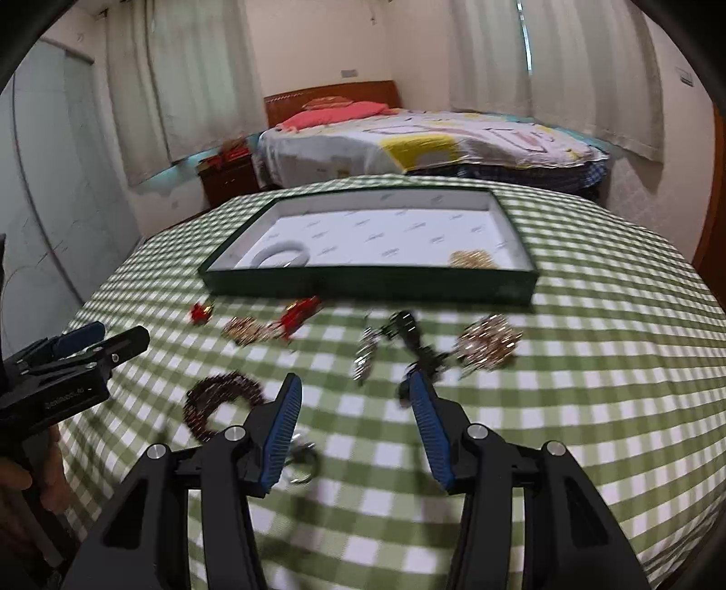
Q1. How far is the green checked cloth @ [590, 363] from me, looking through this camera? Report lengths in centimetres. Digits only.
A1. 14.9

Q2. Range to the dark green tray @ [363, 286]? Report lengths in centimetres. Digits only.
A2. 22.5

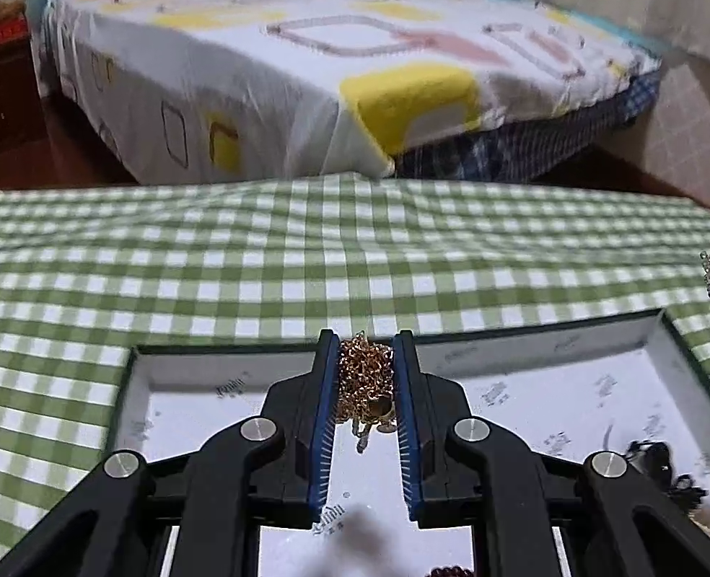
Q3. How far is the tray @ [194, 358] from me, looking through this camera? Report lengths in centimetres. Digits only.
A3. 22.2

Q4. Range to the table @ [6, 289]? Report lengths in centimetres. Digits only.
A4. 27.0

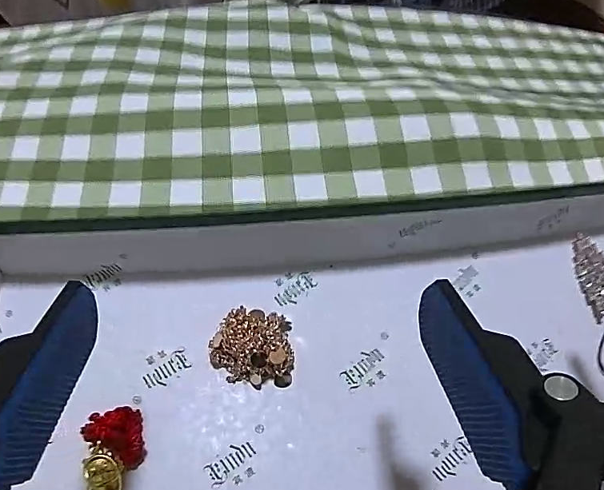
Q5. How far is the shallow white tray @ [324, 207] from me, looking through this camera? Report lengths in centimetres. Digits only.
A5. 18.4

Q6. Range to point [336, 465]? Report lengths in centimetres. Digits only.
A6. 16.1

